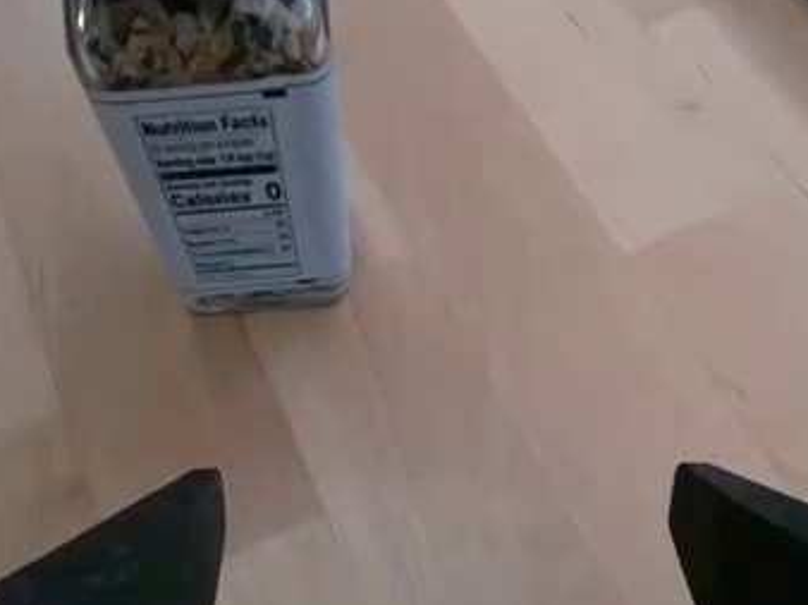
* **tip-to-white-capped jar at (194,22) offset:** Left 0.04 m; up 0.07 m; forward 0.04 m
